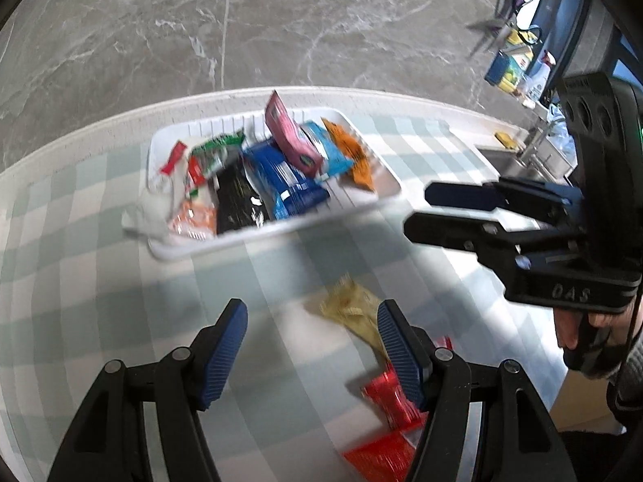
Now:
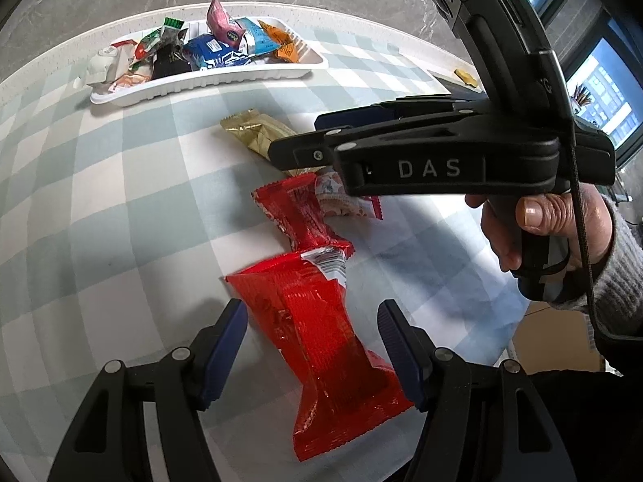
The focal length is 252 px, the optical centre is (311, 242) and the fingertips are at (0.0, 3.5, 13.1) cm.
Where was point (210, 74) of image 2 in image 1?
[290, 225]
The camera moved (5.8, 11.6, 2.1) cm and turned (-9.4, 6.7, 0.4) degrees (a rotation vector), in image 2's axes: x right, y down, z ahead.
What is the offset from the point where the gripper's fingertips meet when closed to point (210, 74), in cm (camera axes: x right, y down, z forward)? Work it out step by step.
Same point in image 1: (290, 225)
Lens distortion: too large to triangulate
Depth by eye ≈ 19.2 cm
Right of the camera ≈ -10.0 cm
Down from the camera ≈ -16.5 cm
From the fingertips = (right, down, depth) − fingertips = (-10.0, -16.5, 19.2) − (0.0, 3.5, 13.1) = (-10.0, -20.0, 6.1) cm
Between the fingers? no
